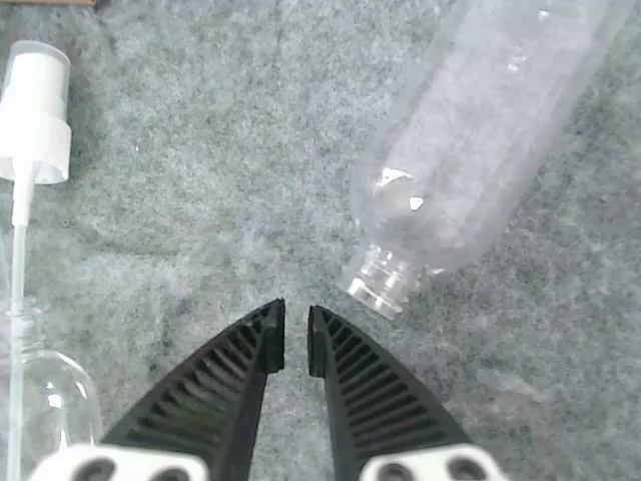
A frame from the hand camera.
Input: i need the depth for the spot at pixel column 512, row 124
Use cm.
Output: 16
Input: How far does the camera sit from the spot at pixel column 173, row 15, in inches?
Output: 7
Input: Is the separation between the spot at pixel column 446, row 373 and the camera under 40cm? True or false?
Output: true
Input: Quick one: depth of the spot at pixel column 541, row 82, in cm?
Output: 16
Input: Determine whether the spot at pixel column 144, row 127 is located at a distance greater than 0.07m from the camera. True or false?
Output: true
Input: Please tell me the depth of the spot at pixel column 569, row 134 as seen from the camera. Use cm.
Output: 16
